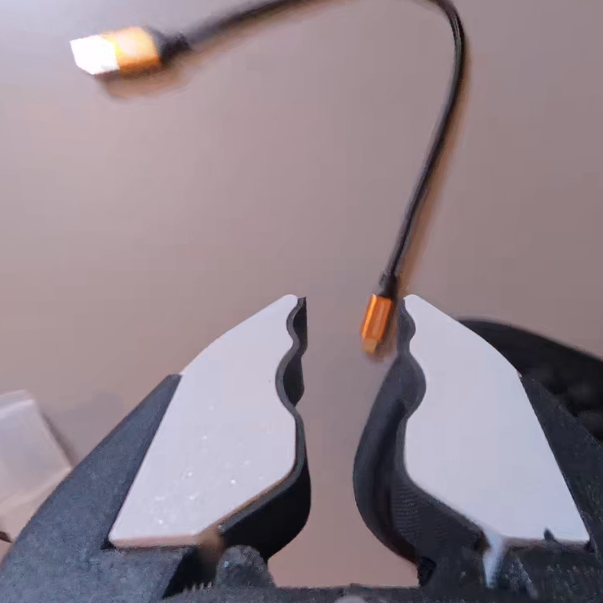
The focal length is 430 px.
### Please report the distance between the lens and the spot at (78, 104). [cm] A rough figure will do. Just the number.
21

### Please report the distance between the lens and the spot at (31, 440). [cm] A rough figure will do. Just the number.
18

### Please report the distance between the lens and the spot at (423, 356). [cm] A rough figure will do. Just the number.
10

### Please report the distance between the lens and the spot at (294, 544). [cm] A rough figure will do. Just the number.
21

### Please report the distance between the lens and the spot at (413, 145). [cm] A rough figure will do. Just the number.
20

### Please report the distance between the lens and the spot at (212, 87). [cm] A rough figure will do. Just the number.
20

